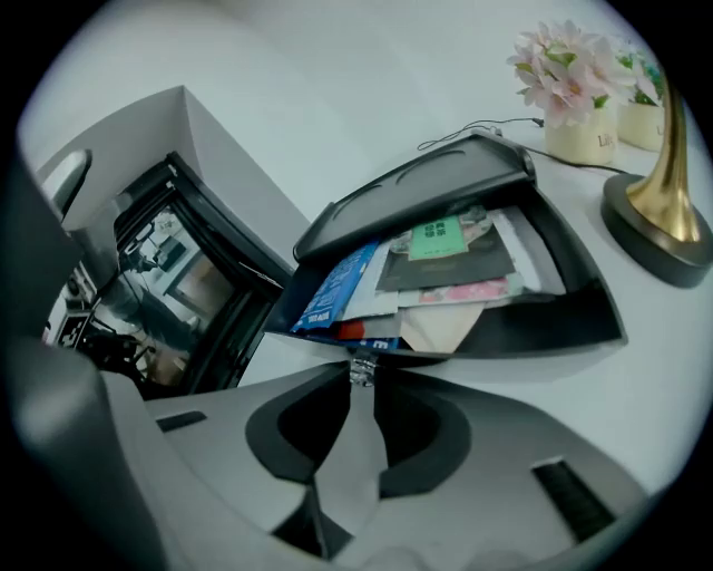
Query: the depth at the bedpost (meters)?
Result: I can't find the bedpost in this picture.
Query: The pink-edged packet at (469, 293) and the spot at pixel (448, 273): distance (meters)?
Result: 0.017 metres
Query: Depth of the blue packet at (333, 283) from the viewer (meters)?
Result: 0.147 metres
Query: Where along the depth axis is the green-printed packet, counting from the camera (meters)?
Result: 0.104 metres
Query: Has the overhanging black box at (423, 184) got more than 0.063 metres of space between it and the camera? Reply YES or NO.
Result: YES
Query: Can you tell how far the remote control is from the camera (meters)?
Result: I can't find the remote control in this picture.
